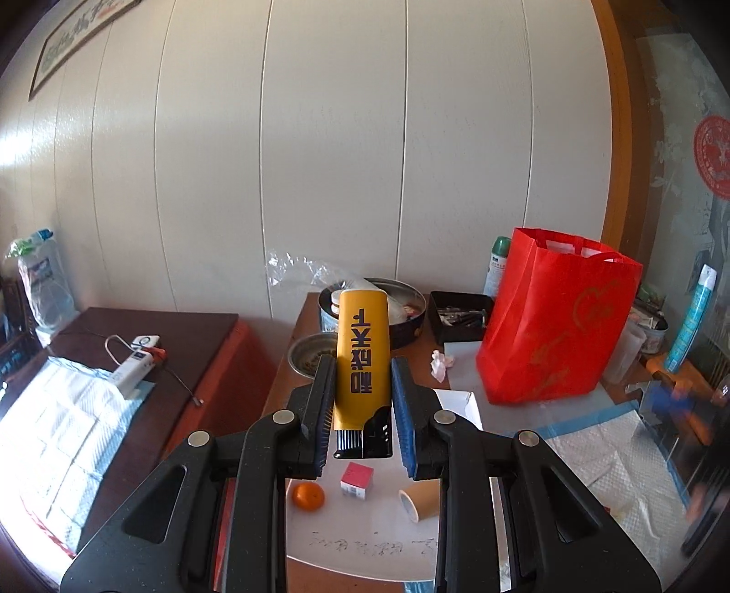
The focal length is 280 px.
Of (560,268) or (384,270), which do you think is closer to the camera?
(560,268)

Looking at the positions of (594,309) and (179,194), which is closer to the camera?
(594,309)

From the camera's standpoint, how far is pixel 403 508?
286mm

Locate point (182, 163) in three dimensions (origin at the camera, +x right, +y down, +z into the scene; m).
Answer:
(-0.543, -0.410, 0.655)

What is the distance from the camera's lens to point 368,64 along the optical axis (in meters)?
0.550

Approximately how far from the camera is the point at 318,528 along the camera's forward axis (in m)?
0.256

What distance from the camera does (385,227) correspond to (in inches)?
29.80

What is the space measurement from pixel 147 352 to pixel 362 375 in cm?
76.8

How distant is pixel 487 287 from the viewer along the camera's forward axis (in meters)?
0.772

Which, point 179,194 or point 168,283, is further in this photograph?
point 168,283

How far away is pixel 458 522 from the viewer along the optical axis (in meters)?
0.042

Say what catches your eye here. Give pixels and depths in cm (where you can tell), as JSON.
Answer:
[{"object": "round tin", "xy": [405, 314], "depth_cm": 62.9}, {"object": "white sheet", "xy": [365, 543]}, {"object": "small pink-and-white box", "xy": [357, 479], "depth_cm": 28.5}, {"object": "spray can", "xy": [497, 264]}, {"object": "yellow lighter", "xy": [362, 360], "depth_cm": 11.3}, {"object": "red tote bag", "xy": [561, 323], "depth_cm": 35.2}]

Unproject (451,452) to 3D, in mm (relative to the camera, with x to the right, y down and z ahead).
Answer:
(24, 41, 64)

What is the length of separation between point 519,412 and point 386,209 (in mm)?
588

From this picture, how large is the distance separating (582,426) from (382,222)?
0.692m

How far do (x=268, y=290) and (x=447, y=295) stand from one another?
0.533m

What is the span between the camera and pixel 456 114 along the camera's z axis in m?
0.607

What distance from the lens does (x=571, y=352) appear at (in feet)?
1.223
